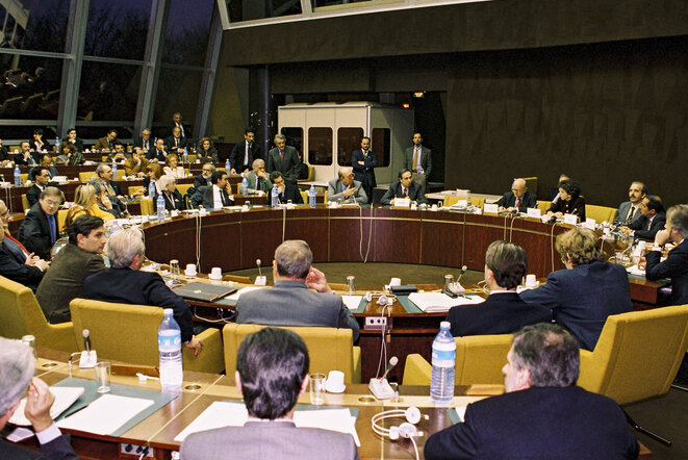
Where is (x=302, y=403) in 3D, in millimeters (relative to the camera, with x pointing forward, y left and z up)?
(2304, 157, -653)

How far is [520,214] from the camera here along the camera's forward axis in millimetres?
7203

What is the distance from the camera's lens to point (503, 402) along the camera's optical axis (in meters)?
1.64

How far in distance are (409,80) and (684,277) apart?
757 cm

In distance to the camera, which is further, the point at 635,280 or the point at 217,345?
the point at 635,280

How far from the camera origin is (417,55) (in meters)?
10.7

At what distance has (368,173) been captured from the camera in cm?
973

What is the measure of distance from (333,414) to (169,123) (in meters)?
15.1

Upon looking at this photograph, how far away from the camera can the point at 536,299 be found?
332 cm

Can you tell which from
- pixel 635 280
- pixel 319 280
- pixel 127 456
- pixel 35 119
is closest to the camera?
pixel 127 456

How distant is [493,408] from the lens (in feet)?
5.37

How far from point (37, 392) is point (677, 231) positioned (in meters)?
4.02

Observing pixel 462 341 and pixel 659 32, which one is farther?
pixel 659 32

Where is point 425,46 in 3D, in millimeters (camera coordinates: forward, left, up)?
(9889, -1323, 2993)

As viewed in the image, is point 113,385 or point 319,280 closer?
point 113,385

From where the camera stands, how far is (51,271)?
3829 millimetres

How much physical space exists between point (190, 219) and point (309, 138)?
6061mm

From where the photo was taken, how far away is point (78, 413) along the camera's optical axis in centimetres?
219

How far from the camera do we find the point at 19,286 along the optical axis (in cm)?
345

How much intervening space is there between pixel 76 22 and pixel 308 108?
5.28 m

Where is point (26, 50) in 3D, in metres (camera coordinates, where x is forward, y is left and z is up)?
(12.46, 6.43, 3.64)

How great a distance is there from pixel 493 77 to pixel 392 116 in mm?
2596

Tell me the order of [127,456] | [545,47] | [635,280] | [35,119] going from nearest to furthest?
[127,456]
[635,280]
[545,47]
[35,119]
